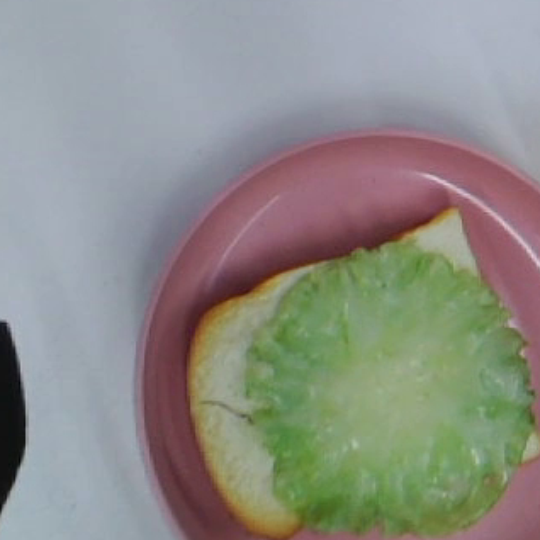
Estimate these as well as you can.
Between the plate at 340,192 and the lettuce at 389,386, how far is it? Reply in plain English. They're about 8.6 centimetres apart.
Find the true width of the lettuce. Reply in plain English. Around 11.4 centimetres, I'd say.
